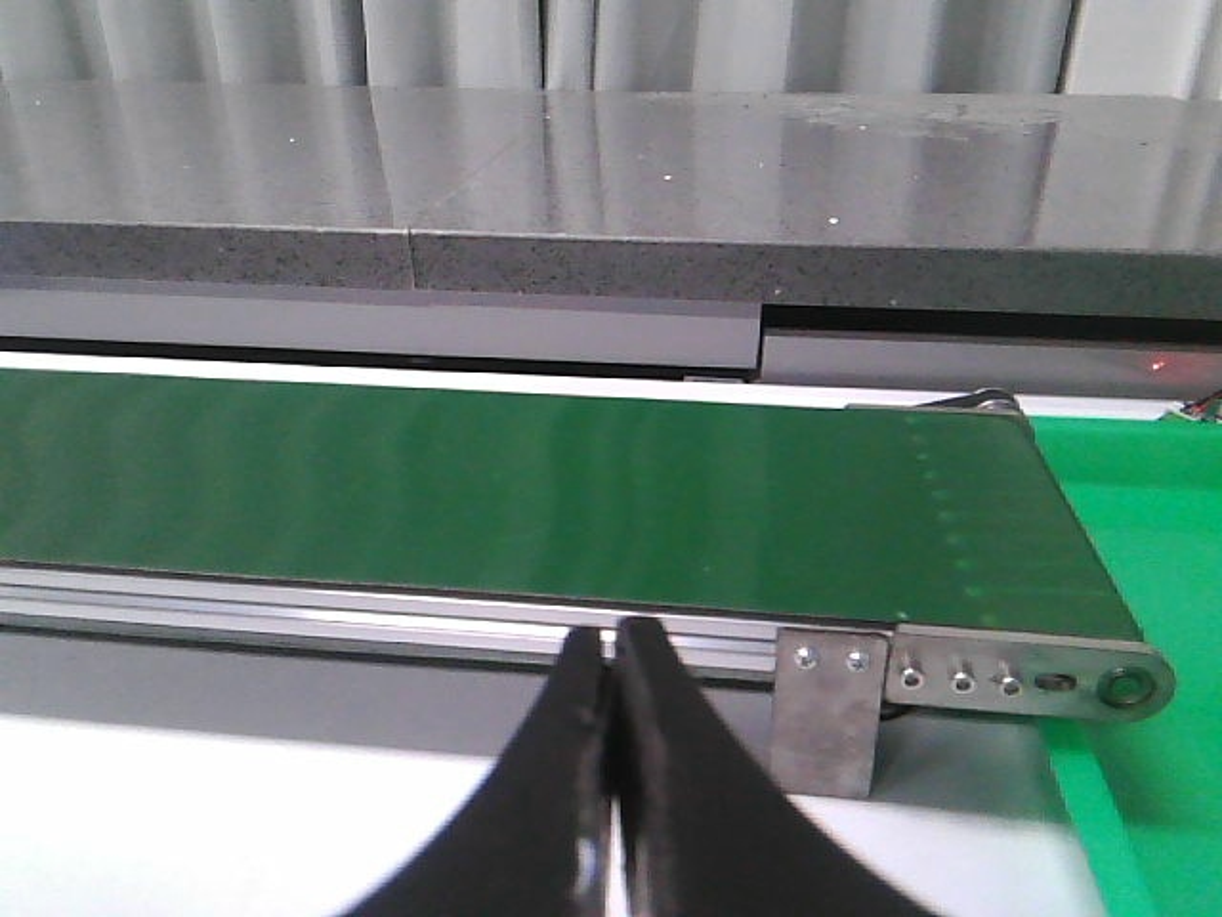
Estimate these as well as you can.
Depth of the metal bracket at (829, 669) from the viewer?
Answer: Roughly 29.7 cm.
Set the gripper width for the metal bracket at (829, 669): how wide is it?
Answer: The metal bracket at (829, 669): about 3.3 cm.
